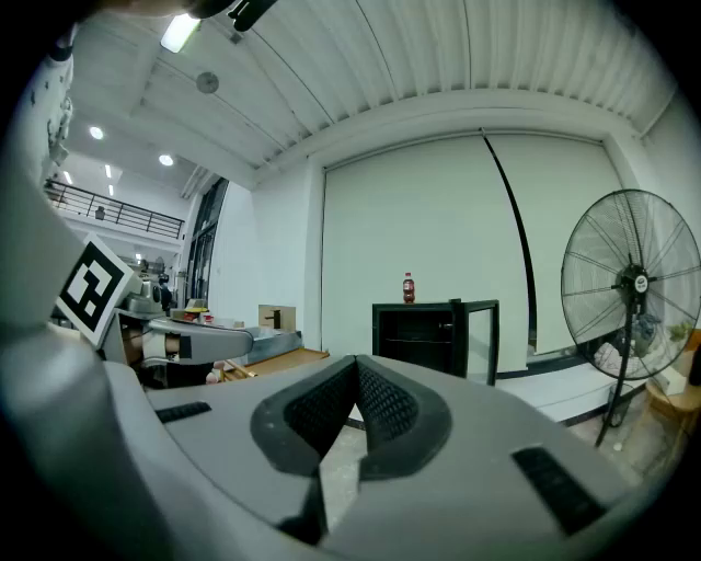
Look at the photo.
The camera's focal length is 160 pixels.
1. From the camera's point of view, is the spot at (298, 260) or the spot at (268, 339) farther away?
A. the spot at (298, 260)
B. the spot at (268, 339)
A. the spot at (298, 260)
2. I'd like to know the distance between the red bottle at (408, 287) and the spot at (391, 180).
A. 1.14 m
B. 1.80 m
A. 1.14 m
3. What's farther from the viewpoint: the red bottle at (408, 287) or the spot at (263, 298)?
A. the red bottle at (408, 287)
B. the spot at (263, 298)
B. the spot at (263, 298)
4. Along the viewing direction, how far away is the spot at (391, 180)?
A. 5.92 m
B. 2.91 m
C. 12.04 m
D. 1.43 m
D. 1.43 m
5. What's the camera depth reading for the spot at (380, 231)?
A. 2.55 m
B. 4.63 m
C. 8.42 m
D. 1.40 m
D. 1.40 m
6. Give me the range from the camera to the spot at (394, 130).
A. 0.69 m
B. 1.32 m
B. 1.32 m
